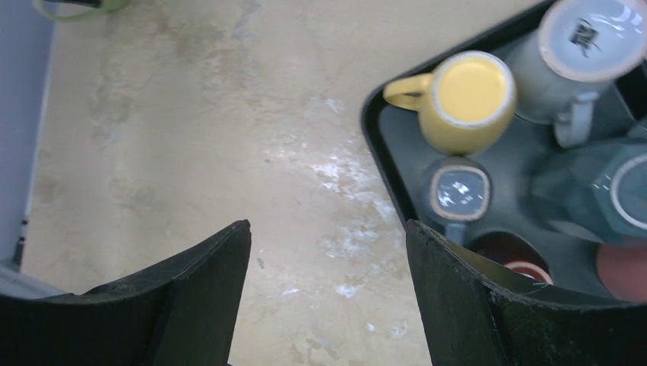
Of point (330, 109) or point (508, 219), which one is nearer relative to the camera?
point (508, 219)

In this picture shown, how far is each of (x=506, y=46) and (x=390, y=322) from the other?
0.31 meters

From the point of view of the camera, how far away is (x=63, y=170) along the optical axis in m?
0.52

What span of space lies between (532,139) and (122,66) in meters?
0.54

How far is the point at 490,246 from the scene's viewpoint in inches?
11.31

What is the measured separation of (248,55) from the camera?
0.42m

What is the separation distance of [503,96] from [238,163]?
11.98 inches

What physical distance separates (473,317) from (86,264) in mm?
588

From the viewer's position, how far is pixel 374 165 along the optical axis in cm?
36.5

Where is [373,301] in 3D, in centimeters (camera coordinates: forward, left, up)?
(36.5, -4.8, -12.6)

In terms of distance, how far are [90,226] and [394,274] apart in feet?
1.50

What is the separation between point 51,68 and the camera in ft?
1.74

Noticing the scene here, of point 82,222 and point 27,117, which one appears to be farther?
point 27,117

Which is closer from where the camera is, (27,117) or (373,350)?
(373,350)

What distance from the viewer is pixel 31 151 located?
0.57 metres

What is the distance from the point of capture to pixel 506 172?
12.79 inches

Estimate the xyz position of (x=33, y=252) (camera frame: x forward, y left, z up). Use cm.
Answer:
(53.8, 48.7, -10.6)

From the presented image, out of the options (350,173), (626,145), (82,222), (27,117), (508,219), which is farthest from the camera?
(27,117)

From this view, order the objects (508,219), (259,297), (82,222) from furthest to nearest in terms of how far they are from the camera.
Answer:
(82,222)
(259,297)
(508,219)

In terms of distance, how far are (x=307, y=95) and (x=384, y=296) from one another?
0.24m

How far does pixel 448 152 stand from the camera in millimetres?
314

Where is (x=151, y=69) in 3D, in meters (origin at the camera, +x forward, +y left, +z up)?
(0.464, 0.252, 0.167)

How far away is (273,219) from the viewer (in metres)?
0.40
